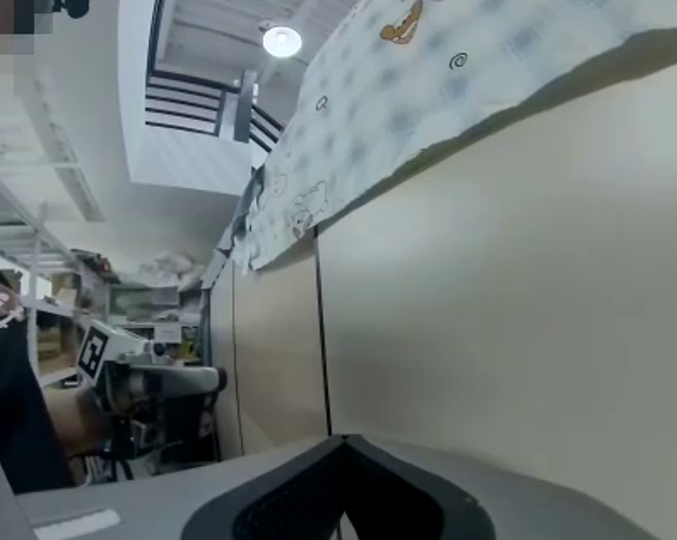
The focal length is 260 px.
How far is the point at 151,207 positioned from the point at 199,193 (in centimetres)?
52.9

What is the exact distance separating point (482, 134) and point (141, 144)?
2.71m

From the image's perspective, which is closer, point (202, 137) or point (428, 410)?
point (428, 410)

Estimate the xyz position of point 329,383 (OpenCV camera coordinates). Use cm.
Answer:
(-1.6, 18.9, 40.2)

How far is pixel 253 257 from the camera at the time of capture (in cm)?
81.6

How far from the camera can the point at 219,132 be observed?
8.004ft

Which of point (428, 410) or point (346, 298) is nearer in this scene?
point (428, 410)

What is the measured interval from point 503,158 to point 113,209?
3.00 m

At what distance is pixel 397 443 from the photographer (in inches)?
10.12

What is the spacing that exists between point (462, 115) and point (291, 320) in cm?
49.0

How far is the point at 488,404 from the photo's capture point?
0.595ft

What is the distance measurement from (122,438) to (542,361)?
41.5cm

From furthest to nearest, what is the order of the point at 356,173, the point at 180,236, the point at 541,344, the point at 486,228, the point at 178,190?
the point at 180,236 > the point at 178,190 > the point at 356,173 > the point at 486,228 > the point at 541,344

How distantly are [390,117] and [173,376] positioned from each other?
1.227ft

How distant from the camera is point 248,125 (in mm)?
2630

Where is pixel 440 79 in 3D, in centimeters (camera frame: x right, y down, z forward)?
(10.3, -20.3, 23.6)

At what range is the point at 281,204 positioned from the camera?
66.7 cm

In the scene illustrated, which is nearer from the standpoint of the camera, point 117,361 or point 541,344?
point 541,344

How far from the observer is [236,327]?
3.514 feet

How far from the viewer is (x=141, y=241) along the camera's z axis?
8.495 feet

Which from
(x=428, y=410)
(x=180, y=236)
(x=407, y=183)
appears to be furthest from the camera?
(x=180, y=236)

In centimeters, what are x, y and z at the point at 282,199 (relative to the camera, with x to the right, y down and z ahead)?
(-14.3, -18.5, 66.2)

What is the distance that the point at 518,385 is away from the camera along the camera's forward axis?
0.536 ft
